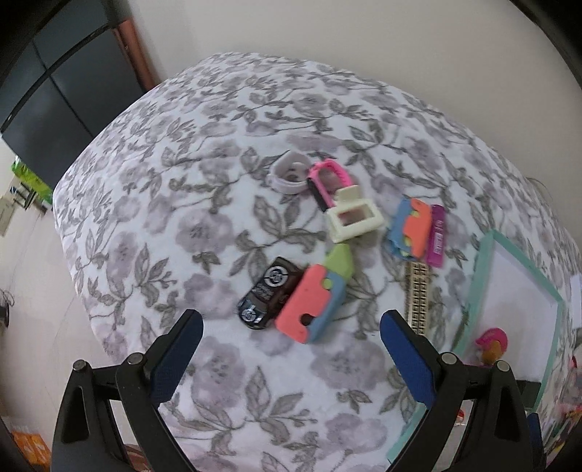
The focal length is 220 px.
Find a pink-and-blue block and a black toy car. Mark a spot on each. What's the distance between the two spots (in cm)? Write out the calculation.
Pink-and-blue block: pixel (313, 308), depth ≈ 18.9 cm
Black toy car: pixel (268, 292), depth ≈ 18.9 cm
Offset across the image ≈ 4.1 cm
Depth offset = 18.9 - 18.9 = 0.0 cm
Distance = √(offset across the image² + depth offset²) = √(4.1² + 0.0²) = 4.1 cm
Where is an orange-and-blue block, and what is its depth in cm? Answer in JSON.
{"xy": [411, 232], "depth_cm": 20.8}
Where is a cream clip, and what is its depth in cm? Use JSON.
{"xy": [354, 218], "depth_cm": 21.3}
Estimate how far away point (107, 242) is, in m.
0.252
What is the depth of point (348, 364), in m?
0.185
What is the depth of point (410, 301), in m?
0.188
